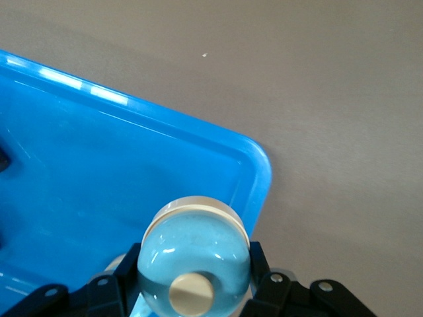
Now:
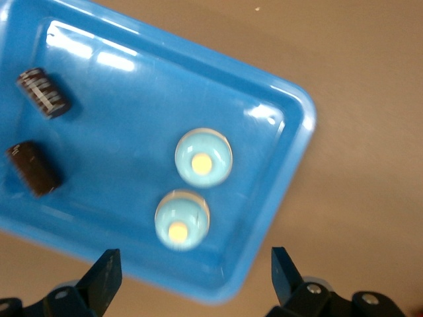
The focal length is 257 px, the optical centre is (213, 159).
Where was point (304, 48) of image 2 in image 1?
[258, 93]
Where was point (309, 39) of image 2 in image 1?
[263, 83]
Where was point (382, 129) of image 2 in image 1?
[354, 177]
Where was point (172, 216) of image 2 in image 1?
hidden
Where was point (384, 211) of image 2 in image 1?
[367, 271]
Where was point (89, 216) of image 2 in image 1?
[31, 284]
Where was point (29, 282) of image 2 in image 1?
out of view
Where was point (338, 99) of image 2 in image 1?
[301, 146]
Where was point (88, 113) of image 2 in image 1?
[28, 170]
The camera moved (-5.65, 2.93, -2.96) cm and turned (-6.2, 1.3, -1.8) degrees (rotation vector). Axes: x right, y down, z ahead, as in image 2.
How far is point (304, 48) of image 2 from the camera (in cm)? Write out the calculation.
Match in image 1: (258, 93)
Lens distortion: small
Without the rotation = (258, 93) rotated by (6.2, -1.3, 1.8) degrees = (256, 64)
Parallax in x = 256 - 304 = -48 px
Pixels from centre = 256 - 213 = 43 px
Depth = (focal length * move right - pixels from centre * move ahead) / parallax = (257 * (-5.65) - 43 * (-2.96)) / (-48) = (-1452.05 - (-127.28)) / (-48) = -1324.77 / (-48) = 27.6 cm
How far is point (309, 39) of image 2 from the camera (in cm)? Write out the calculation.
Match in image 1: (263, 83)
Lens distortion: small
Without the rotation = (263, 83) rotated by (6.2, -1.3, 1.8) degrees = (262, 54)
Parallax in x = 262 - 309 = -47 px
Pixels from centre = 262 - 213 = 49 px
Depth = (focal length * move right - pixels from centre * move ahead) / parallax = (257 * (-5.65) - 49 * (-2.96)) / (-47) = (-1452.05 - (-145.04)) / (-47) = -1307.01 / (-47) = 27.8 cm
